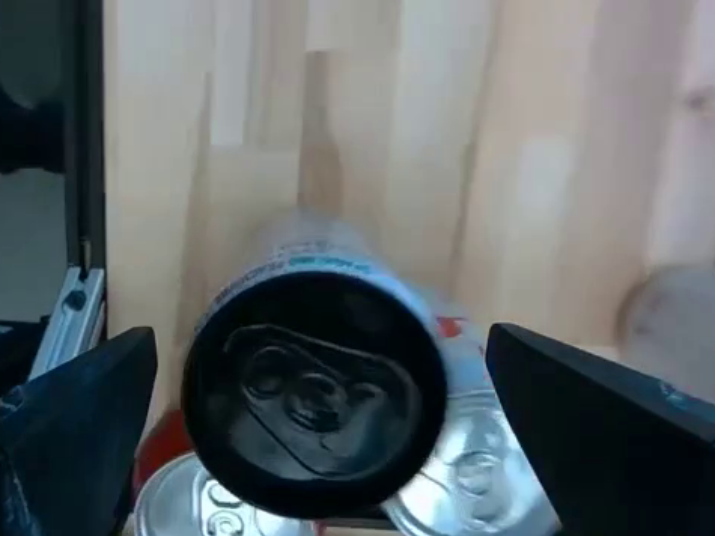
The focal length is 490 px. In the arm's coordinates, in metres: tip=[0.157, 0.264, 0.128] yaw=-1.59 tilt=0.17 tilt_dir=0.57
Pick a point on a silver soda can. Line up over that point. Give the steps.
Silver soda can: at (188, 511)
Where the gripper would land: (334, 352)
Gap right in the picture ≈ -0.041 m
Gap up in the picture ≈ -0.058 m
Picture right, in the arm's axes = (cos(yaw), sin(yaw)) = (cos(-1.59), sin(-1.59)) = (-0.019, -1.000)
Picture up, in the arm's axes = (-sin(yaw), cos(yaw)) = (1.000, -0.019)
Move = gap right × picture right + gap up × picture up = -0.041 × (-0.019, -1.000) + (-0.058) × (1.000, -0.019) = (-0.057, 0.042) m
New position = tip + move = (0.157, 0.264) + (-0.057, 0.042) = (0.100, 0.306) m
Distance to move = √((-0.057)² + 0.042²) = 0.071 m
Lined up before moving (within 0.02 m)? 0.071 ≥ 0.02, so no
